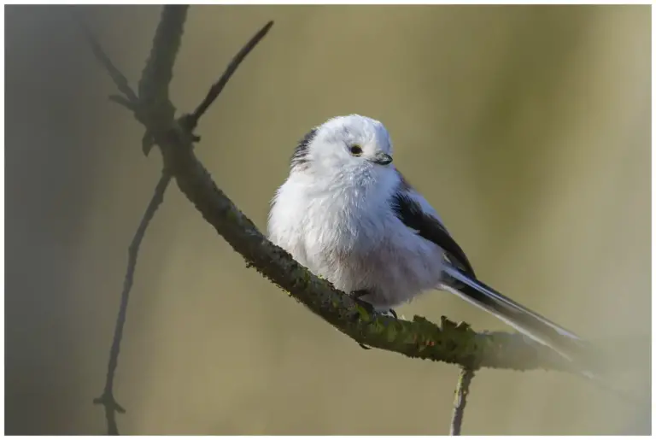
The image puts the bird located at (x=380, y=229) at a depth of 0.283 m.
